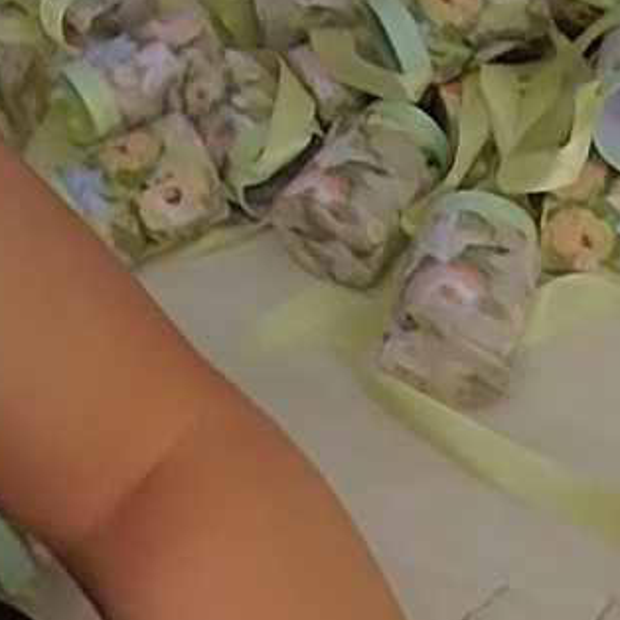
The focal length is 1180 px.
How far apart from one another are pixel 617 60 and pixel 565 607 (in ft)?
0.91

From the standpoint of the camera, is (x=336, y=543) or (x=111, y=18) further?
(x=111, y=18)

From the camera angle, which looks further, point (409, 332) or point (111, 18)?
point (111, 18)

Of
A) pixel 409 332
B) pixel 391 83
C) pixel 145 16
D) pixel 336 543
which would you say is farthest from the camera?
pixel 145 16

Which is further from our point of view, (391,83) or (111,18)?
(111,18)

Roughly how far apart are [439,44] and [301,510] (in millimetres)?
405

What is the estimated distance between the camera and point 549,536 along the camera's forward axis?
1.913ft

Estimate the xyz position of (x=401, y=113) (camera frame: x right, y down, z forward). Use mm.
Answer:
(55, -117, 697)

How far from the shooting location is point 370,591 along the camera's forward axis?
32.0cm

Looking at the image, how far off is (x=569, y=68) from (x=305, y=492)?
16.78 inches

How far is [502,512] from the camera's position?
59.5 centimetres

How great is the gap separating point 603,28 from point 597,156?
0.314 feet

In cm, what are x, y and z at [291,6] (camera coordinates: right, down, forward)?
(-1.3, -20.4, 78.2)

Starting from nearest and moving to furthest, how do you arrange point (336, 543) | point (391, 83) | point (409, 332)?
point (336, 543)
point (409, 332)
point (391, 83)

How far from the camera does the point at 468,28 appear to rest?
66.5cm

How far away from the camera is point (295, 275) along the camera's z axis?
726mm

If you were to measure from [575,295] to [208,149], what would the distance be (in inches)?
9.21

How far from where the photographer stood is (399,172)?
0.67 m

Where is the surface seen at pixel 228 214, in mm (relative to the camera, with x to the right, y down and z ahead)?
(-50, -60, 737)

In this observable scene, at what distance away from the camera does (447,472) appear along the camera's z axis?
61.0 cm

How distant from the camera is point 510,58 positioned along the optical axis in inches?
27.71

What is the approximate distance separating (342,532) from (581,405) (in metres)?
0.33

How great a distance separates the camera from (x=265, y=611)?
1.020ft
